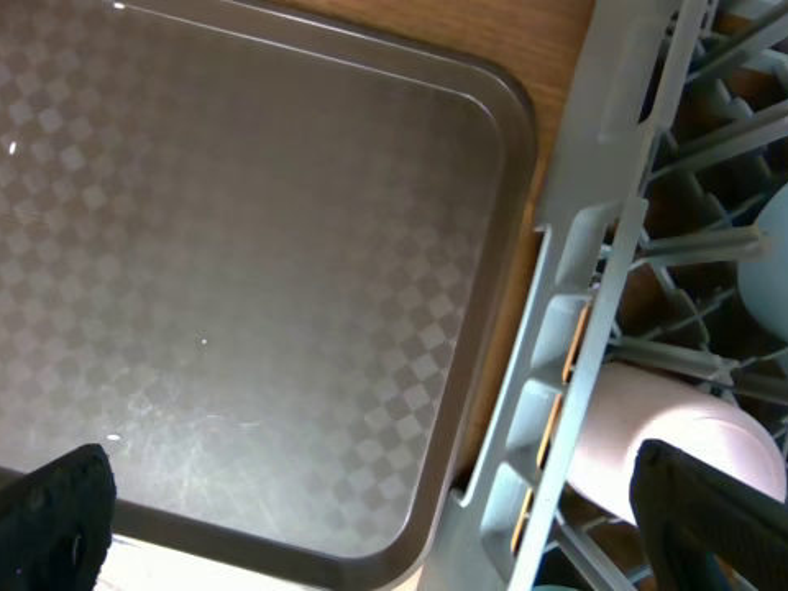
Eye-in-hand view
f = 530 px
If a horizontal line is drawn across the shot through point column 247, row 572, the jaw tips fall above it.
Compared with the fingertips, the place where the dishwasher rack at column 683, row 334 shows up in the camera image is higher.
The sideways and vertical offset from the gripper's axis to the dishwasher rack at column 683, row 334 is 0.173 metres right and 0.067 metres down.
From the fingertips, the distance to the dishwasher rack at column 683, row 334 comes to 0.258 metres.
